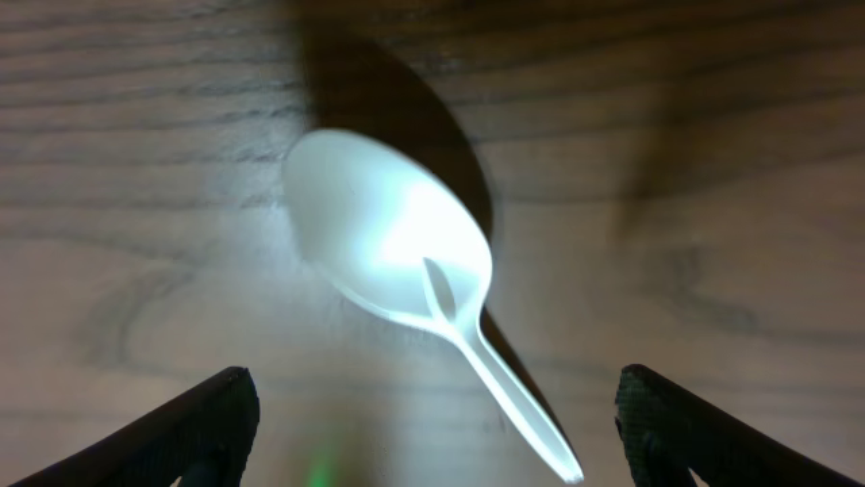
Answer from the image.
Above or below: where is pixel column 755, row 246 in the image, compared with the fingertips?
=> Above.
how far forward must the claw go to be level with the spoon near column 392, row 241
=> 20 mm.
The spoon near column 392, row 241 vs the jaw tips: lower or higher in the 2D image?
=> Higher.
